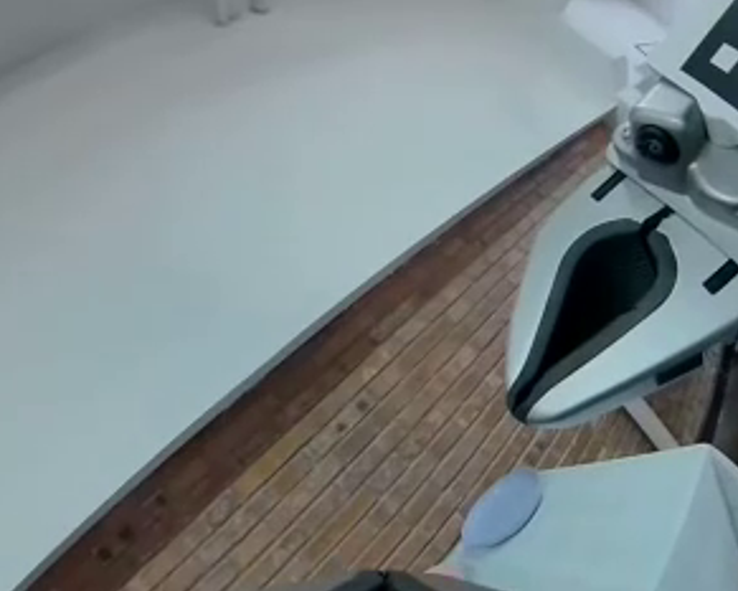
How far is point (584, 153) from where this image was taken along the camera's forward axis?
2.096m

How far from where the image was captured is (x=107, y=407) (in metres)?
0.778

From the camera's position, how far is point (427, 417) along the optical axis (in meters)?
1.083

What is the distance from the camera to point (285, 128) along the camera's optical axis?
1.361m

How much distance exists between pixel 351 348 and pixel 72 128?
127.7 centimetres

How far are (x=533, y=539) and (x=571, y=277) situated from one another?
0.776 meters

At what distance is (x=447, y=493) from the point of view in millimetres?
976

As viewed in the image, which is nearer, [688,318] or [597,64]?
[688,318]

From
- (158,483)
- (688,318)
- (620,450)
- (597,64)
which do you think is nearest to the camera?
(688,318)

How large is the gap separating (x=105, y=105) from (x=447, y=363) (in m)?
1.552

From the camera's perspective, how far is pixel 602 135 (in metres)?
2.295

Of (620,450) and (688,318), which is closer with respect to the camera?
(688,318)

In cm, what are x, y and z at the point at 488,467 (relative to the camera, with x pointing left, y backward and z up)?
(-36.1, -103.9, -50.7)

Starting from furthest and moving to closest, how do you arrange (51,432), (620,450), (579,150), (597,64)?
(597,64), (579,150), (620,450), (51,432)

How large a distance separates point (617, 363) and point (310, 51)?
194.8cm

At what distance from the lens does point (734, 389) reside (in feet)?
4.622

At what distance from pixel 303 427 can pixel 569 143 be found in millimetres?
2142

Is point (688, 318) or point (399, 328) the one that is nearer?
point (688, 318)

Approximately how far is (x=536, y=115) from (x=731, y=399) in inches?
66.86

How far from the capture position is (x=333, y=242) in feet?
3.752

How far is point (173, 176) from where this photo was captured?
115.5 cm

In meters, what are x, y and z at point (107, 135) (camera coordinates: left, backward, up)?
(0.886, -1.204, 0.587)

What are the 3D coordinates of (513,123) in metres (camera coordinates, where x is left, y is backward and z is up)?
(-0.661, -1.752, 0.833)
